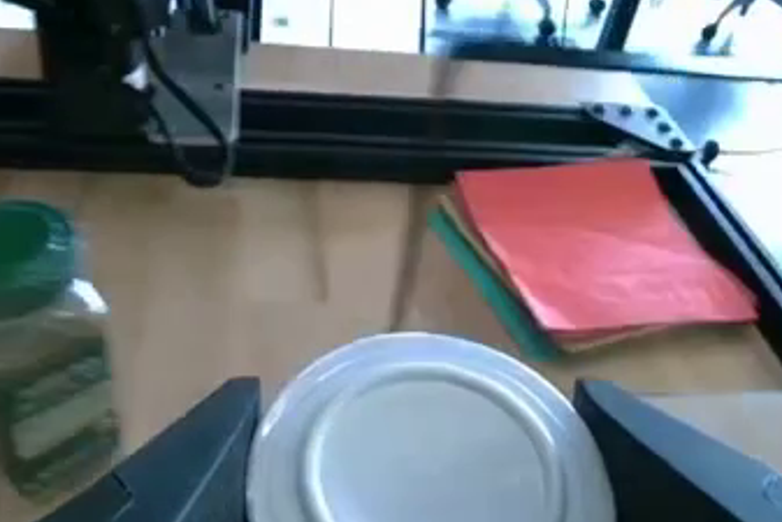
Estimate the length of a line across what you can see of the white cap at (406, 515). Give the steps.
True span ≈ 4.2 cm
Edge pixels: (249, 515), (613, 515)
Span in pixels = 613 - 249 = 364 px
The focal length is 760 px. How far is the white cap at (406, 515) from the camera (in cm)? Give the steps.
Depth = focal length * true span / span in pixels = 760 * 4.2 / 364 = 8.8 cm
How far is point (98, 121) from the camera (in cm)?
43.4
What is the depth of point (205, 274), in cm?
38.5
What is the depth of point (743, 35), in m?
2.853
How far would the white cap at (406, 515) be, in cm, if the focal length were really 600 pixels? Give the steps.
Depth = focal length * true span / span in pixels = 600 * 4.2 / 364 = 6.9 cm
